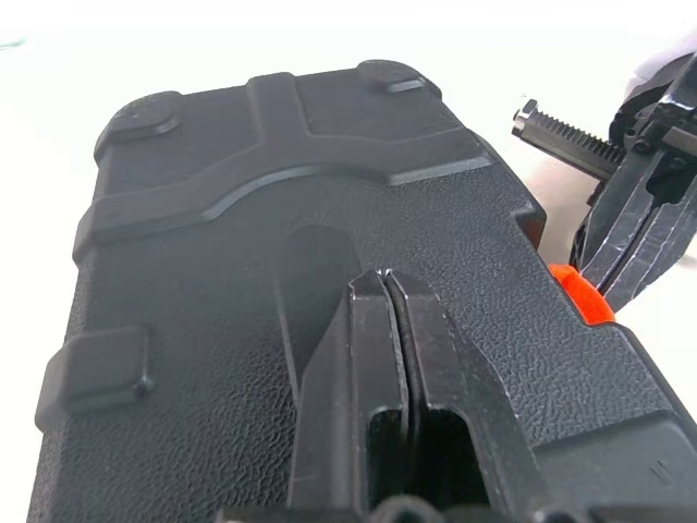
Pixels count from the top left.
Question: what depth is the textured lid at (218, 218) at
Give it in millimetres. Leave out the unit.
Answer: 137

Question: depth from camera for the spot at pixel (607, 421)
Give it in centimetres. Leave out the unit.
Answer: 9.0

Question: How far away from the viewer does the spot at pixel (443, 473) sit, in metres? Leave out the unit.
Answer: 0.061

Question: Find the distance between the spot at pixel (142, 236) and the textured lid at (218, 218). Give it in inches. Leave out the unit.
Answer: 0.9

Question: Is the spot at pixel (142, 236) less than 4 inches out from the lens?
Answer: no

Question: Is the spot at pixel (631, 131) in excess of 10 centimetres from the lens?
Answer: yes

